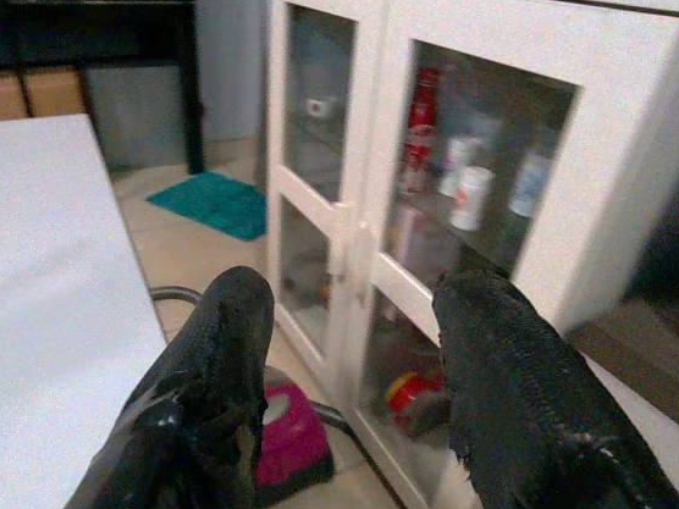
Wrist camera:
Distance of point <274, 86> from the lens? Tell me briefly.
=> It's roughly 37.2 in from the lens.
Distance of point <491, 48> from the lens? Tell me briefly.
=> It's roughly 19.9 in from the lens.
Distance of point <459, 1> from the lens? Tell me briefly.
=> It's roughly 20.8 in from the lens.
